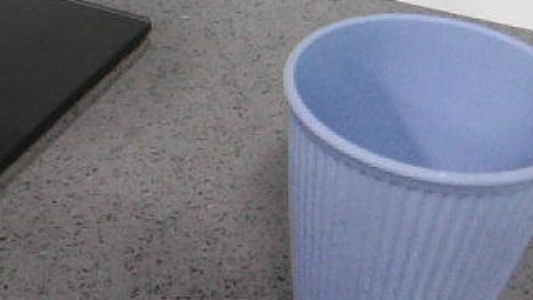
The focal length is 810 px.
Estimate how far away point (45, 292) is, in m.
0.301
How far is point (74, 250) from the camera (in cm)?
31.9
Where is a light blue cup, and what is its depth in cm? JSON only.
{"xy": [440, 132], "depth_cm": 27.1}
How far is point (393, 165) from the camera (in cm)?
19.8
